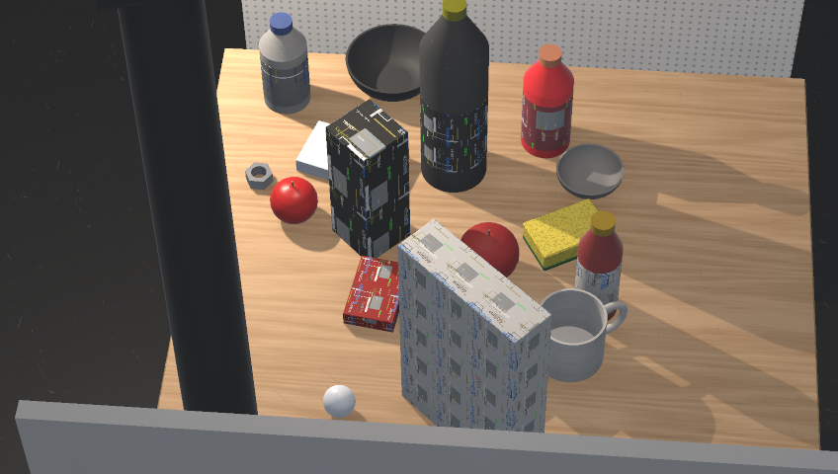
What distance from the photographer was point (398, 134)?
2.631 m

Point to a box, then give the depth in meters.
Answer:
[374,295], 2.709 meters

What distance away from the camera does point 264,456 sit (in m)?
1.973

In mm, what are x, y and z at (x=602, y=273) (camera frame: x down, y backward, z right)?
(44, -2621, 224)

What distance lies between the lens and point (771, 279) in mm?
2744

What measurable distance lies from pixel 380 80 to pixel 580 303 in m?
0.496

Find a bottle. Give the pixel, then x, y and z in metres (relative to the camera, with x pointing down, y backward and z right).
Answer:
(454, 101), at (-0.171, -2.697, 0.044)

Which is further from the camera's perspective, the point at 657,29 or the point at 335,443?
the point at 657,29

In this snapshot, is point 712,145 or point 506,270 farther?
point 712,145

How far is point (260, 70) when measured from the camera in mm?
2980

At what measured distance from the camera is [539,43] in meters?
3.231

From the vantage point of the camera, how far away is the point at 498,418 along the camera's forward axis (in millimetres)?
2460

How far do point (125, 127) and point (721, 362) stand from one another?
1.641 m

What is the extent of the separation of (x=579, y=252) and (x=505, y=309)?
299mm

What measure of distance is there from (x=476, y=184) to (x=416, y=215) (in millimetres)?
95

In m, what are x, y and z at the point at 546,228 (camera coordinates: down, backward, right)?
(-0.011, -2.762, 0.165)

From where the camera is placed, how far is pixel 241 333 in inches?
88.90

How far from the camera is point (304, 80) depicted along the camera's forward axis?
9.505ft
